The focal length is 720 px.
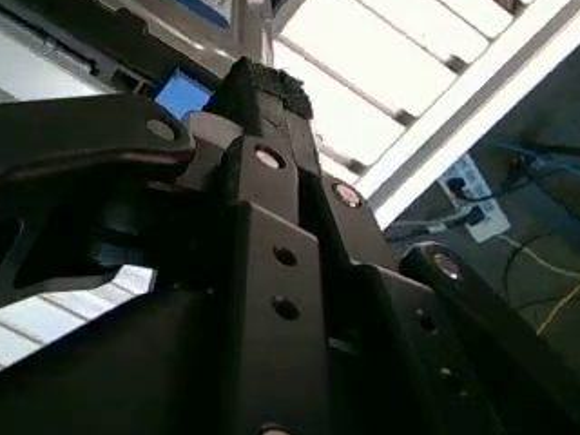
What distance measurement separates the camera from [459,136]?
40.4 centimetres

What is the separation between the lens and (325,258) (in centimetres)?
11.9

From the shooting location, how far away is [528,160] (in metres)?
1.383

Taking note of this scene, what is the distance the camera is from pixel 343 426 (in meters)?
0.088

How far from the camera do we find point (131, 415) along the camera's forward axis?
7.3 centimetres

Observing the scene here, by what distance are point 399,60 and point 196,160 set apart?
27.3cm

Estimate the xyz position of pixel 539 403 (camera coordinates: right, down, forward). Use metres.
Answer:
(0.035, 0.026, 0.108)

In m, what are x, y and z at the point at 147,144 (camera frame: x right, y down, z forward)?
(-0.022, -0.011, 0.108)

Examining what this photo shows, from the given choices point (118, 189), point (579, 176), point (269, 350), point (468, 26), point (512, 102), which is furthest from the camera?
point (579, 176)

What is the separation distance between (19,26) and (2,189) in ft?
0.417

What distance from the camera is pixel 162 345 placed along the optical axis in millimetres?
83

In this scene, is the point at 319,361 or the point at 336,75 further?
the point at 336,75

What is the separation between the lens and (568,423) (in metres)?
0.105

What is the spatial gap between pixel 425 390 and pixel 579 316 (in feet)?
5.597

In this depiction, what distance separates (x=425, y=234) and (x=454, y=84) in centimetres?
114.9

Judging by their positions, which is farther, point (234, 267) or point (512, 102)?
point (512, 102)

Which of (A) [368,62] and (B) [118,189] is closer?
(B) [118,189]

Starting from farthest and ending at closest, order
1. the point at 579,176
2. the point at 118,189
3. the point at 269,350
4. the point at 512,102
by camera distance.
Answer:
the point at 579,176 > the point at 512,102 > the point at 118,189 > the point at 269,350

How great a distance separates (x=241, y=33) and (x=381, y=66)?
0.501 feet

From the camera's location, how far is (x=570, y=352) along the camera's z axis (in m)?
1.744

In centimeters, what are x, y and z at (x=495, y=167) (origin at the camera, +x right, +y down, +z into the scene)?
(38.8, -9.8, 140.8)

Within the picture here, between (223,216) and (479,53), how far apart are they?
305 millimetres

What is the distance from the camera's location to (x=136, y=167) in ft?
0.349
